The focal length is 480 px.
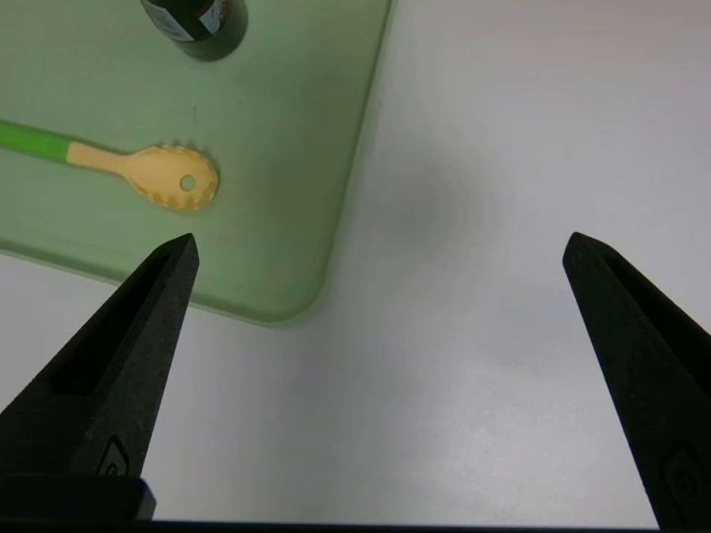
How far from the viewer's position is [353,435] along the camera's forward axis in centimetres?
27.6

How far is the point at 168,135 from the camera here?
0.29 meters

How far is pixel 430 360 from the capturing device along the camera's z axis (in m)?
0.27

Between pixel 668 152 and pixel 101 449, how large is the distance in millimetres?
293

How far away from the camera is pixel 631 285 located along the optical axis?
0.309 ft

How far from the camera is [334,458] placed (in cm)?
27.7

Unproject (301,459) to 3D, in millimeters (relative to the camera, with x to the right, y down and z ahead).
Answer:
(-32, 113, 279)

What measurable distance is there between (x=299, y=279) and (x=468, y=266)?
97mm

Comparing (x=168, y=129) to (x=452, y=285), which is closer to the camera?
(x=452, y=285)

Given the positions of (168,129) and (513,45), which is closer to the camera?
(513,45)

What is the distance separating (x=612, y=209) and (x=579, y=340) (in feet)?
0.24

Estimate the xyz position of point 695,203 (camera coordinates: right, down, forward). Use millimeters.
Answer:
(178, -33, 257)

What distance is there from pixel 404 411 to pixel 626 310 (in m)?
0.20

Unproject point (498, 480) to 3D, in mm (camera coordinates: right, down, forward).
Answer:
(78, 118, 265)

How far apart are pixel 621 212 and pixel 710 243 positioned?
0.05 metres

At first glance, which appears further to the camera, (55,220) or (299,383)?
(55,220)

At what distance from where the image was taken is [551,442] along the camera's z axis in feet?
0.86

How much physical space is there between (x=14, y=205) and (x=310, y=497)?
0.872ft

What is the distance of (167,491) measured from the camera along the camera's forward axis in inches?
11.38

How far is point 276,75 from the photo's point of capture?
0.29 metres

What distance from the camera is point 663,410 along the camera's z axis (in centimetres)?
7.8
